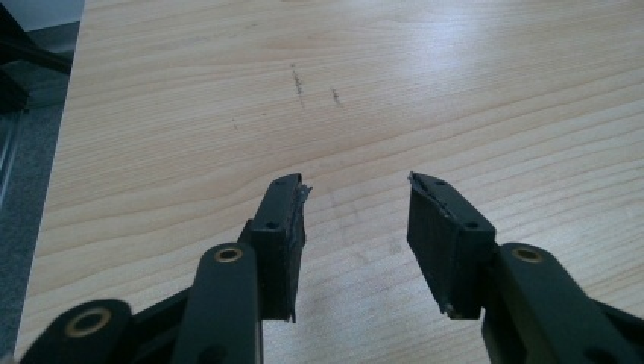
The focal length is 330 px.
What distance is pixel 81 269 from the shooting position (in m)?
0.15

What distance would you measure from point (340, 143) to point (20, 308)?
3.143 ft

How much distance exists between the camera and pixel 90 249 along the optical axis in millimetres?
160

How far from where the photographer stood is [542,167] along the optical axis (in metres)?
0.17

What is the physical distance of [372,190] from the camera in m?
0.17

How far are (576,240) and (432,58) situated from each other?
0.14 metres

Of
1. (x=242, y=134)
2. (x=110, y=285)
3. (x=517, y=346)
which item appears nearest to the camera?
(x=517, y=346)

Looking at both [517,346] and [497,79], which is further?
[497,79]

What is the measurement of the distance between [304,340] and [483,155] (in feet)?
0.42

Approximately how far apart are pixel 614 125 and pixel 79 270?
287 mm

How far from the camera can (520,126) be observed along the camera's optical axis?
184 mm

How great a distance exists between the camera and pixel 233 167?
18.0cm

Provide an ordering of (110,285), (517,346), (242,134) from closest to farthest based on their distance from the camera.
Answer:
1. (517,346)
2. (110,285)
3. (242,134)

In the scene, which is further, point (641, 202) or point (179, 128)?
point (179, 128)

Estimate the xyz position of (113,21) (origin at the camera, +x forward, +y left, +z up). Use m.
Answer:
(0.262, 0.168, 0.129)

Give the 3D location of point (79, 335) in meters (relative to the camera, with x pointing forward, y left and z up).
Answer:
(0.053, 0.039, -0.025)

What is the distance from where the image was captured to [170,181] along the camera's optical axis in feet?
0.58

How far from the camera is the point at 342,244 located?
15.4 cm

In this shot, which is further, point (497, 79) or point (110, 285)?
point (497, 79)

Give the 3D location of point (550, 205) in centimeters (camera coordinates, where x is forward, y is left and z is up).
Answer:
(15.8, -11.0, -1.1)

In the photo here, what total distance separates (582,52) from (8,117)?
1.49 metres

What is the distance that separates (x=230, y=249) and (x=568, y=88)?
222 mm

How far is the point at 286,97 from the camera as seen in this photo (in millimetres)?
207
